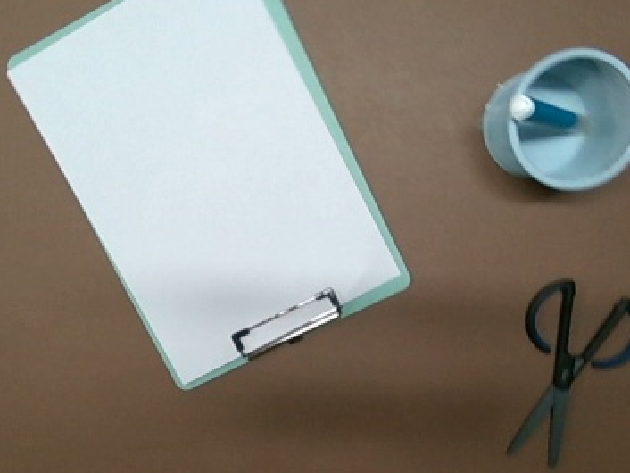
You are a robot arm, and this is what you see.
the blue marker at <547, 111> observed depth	49 centimetres.
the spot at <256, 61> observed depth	57 centimetres.
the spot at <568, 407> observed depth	58 centimetres.
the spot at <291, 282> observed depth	58 centimetres.
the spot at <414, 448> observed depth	59 centimetres.
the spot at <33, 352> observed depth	60 centimetres.
